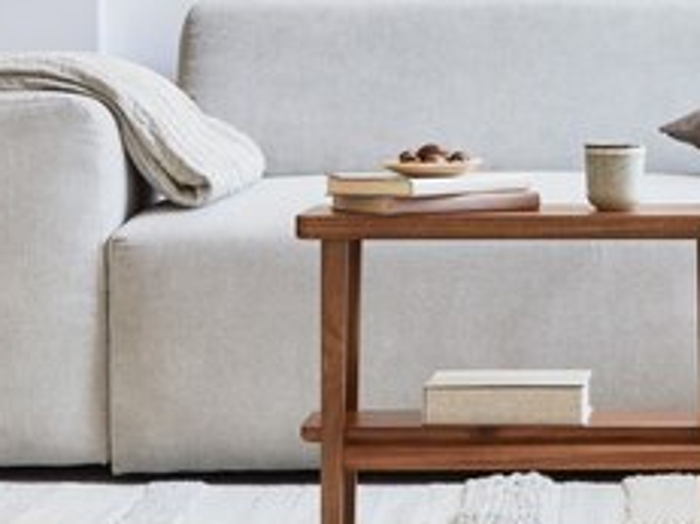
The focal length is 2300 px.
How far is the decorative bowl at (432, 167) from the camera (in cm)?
288.9
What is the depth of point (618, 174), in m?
2.836
